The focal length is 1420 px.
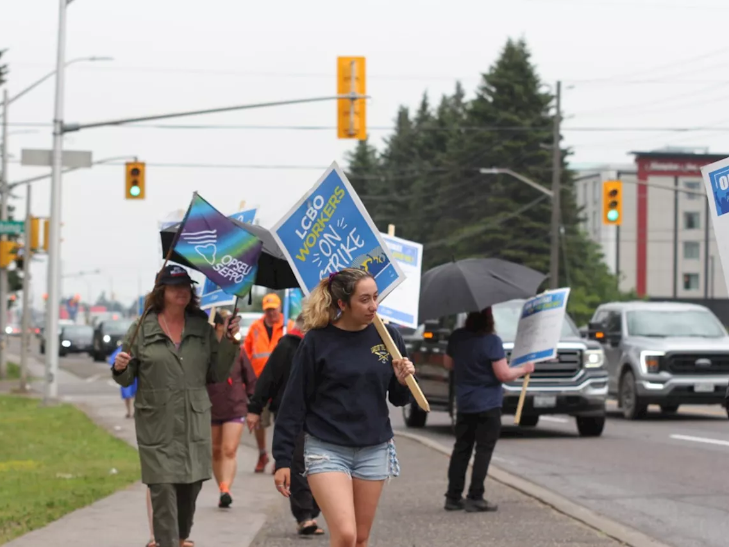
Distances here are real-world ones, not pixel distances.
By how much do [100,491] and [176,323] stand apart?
5161 millimetres

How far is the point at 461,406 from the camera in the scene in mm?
11621

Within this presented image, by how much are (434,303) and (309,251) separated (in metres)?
4.60

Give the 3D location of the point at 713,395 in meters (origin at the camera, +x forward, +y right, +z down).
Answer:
(24.00, 5.89, 2.06)

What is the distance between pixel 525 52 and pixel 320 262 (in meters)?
67.9

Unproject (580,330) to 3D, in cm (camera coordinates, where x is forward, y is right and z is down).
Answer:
(2267, 345, 91)

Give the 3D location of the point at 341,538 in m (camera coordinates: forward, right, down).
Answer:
(6.36, -0.10, 1.19)

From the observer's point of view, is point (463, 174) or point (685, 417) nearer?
point (685, 417)

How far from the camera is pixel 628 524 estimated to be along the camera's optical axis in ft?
35.7

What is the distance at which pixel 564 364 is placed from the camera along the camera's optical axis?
20561 mm

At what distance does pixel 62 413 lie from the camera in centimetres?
2574

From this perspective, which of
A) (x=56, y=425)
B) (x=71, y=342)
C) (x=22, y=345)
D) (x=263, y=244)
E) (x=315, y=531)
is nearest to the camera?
(x=263, y=244)

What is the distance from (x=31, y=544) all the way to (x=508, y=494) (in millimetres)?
4791

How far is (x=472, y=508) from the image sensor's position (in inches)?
450

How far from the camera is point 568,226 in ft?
244

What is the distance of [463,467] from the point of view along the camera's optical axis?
11.6 meters

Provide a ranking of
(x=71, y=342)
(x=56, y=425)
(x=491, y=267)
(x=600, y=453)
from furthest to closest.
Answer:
(x=71, y=342) > (x=56, y=425) > (x=600, y=453) > (x=491, y=267)

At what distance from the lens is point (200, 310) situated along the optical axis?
8.31 metres

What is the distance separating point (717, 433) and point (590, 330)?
4.28 metres

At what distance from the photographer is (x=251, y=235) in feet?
26.7

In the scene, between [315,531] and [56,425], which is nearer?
[315,531]

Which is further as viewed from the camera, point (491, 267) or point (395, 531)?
point (491, 267)

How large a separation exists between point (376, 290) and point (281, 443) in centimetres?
83
